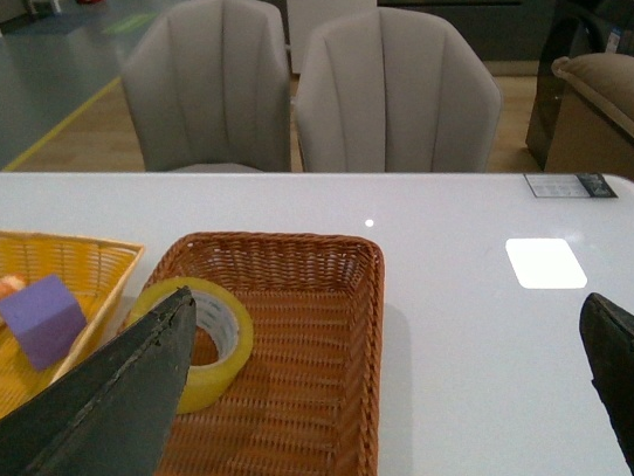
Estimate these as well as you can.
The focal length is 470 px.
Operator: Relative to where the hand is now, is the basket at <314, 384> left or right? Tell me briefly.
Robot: Left, as far as I can tell.
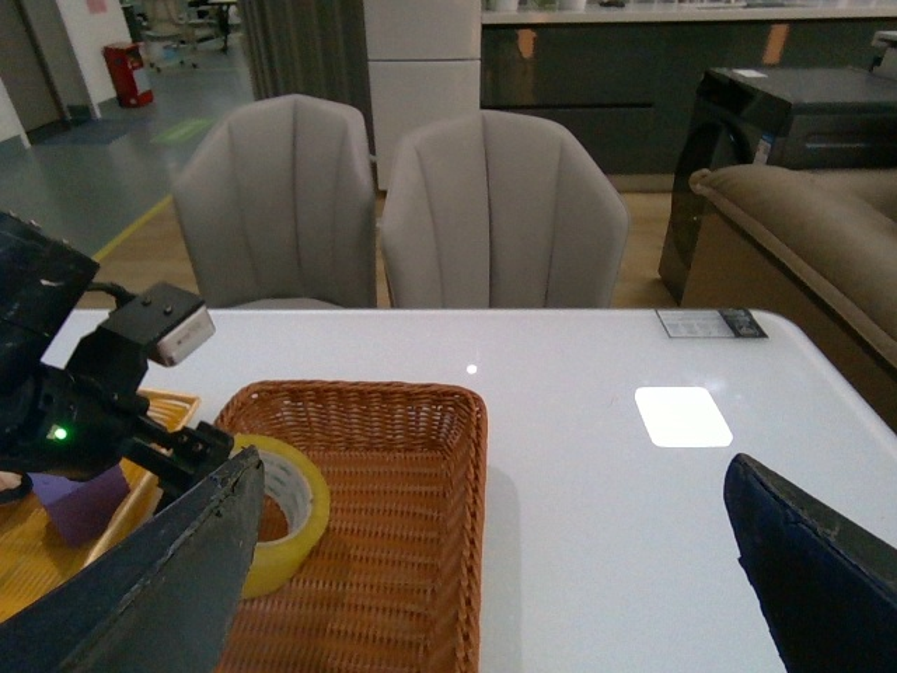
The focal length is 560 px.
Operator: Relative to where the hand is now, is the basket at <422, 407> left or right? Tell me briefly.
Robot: Left, as far as I can tell.
